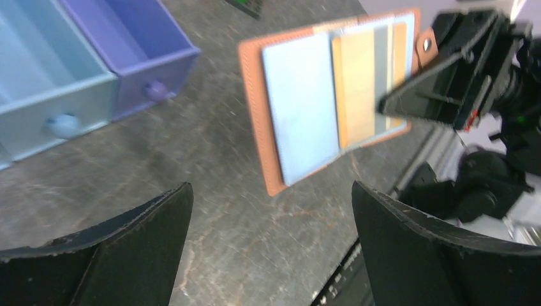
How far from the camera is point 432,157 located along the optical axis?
1.798 feet

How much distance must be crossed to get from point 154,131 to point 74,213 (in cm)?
9.6

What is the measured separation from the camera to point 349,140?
0.22 metres

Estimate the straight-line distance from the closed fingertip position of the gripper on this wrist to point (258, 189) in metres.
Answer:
0.16

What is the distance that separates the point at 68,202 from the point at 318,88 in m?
0.21

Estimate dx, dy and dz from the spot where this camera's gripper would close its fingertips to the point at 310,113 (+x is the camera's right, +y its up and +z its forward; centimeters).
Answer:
(2.6, 4.6, 4.2)

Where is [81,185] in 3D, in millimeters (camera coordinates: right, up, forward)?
(-157, -26, 223)

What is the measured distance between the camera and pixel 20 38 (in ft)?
0.76

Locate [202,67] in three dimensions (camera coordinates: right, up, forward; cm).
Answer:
(-8.6, 10.2, 32.5)

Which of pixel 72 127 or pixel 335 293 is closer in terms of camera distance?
pixel 72 127

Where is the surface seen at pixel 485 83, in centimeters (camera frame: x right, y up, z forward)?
(17.6, 5.9, 22.9)

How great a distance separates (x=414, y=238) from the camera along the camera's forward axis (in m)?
0.08

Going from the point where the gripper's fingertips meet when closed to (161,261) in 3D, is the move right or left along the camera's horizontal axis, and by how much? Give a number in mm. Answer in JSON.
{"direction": "left", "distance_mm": 43}

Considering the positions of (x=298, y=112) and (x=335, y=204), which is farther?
(x=335, y=204)

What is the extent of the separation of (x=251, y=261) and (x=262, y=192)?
0.07 m

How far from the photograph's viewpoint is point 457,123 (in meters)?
0.24

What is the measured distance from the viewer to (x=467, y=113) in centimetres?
23.6

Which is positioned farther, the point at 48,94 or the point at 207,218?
the point at 207,218

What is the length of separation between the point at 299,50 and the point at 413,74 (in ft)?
0.38

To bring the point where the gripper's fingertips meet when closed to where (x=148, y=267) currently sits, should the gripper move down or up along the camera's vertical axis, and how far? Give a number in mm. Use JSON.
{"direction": "down", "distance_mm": 22}

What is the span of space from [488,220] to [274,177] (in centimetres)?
34.1

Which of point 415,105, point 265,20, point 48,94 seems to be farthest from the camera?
point 265,20

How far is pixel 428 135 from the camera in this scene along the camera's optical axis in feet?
1.88

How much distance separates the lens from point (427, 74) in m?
0.22

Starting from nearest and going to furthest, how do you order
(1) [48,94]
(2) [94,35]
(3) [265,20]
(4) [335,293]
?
(1) [48,94]
(2) [94,35]
(4) [335,293]
(3) [265,20]

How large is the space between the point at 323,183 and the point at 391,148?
186 mm

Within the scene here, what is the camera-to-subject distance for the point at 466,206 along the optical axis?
35.8 cm
